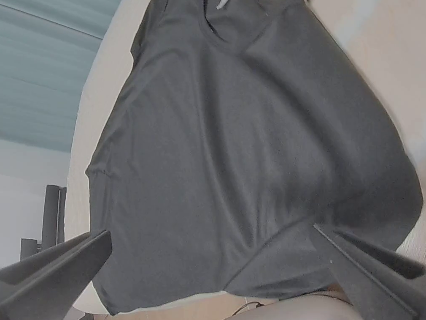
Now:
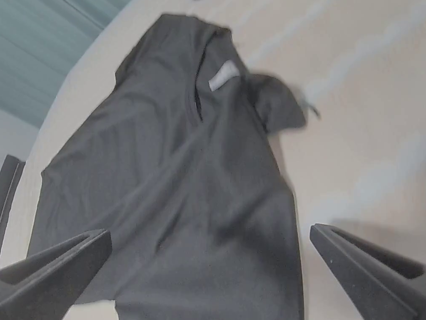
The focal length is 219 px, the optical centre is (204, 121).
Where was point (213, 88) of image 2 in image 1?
[221, 7]
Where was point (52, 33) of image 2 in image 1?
[56, 59]
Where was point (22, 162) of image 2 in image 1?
[63, 188]
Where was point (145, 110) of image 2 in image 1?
[168, 61]
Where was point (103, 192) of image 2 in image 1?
[150, 143]
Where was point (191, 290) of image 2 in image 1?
[254, 161]
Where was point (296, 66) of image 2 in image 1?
out of view
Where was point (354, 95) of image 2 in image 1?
out of view
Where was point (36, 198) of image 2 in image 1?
[86, 198]
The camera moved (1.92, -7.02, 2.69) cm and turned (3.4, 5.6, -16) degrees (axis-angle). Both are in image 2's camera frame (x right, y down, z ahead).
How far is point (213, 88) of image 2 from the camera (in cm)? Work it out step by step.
Match in image 1: (221, 7)
Lens distortion: too large to triangulate
Depth ≈ 20.8 cm
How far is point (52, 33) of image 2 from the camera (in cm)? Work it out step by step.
Match in image 1: (56, 59)
Lens distortion: too large to triangulate
Depth ≈ 154.5 cm
